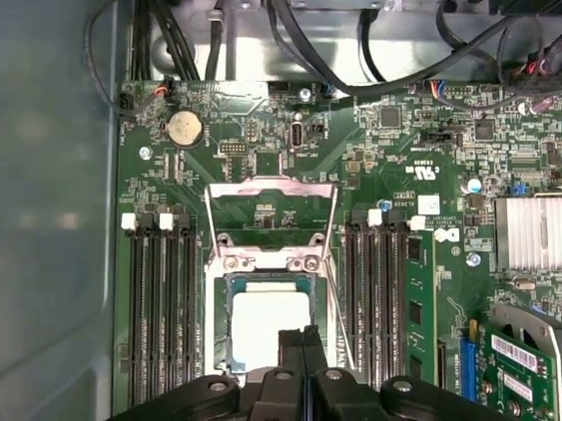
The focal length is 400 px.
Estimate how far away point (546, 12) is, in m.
0.196
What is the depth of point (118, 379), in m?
0.222
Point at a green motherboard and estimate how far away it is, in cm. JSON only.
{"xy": [430, 171], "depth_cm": 23.8}
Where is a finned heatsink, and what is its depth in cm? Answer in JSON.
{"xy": [538, 232], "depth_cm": 22.8}
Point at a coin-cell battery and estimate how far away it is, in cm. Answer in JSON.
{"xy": [183, 126], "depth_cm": 23.0}
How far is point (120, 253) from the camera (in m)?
0.227
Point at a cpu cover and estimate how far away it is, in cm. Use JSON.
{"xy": [271, 188], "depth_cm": 23.2}
